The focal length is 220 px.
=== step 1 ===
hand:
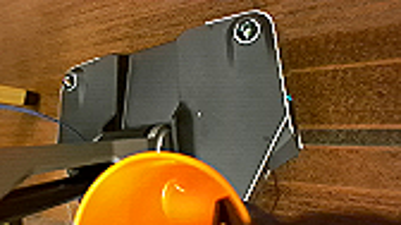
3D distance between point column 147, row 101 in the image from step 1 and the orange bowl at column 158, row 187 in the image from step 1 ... 44.5 centimetres.
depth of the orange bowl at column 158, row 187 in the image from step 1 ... 16.0 centimetres.
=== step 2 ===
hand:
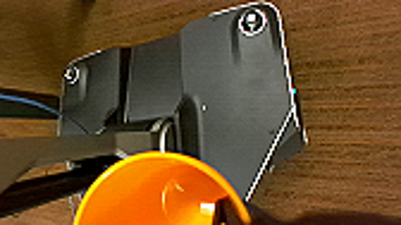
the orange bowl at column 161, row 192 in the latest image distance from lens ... 16.2 centimetres.
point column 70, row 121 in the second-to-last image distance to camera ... 64.2 centimetres.
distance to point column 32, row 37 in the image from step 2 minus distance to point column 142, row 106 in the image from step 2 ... 43.6 centimetres.
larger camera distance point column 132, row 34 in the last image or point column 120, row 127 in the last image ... Point column 132, row 34 in the last image.
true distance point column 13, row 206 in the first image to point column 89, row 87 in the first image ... 45.8 centimetres.
